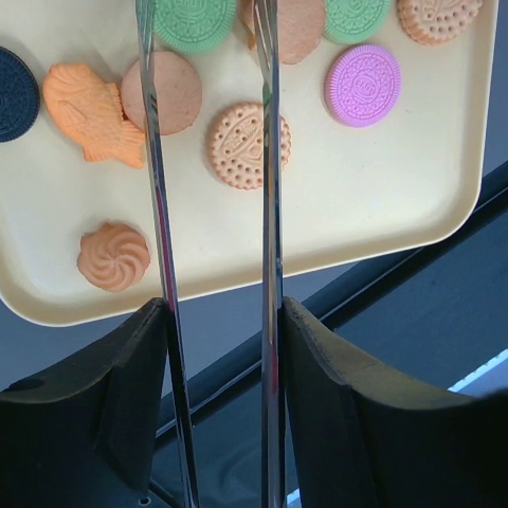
- If a detector's box for the green cookie at pixel (352,20) landed squarely on the orange cookie at pixel (432,21), is the box displaced to the left or right of where it belongs?
- Right.
- Suppose the orange cookie at pixel (432,21) leans over sideways onto the green cookie at pixel (352,20). Which side of the orange cookie at pixel (432,21) should be propped, left or right, camera's view?
- Left.
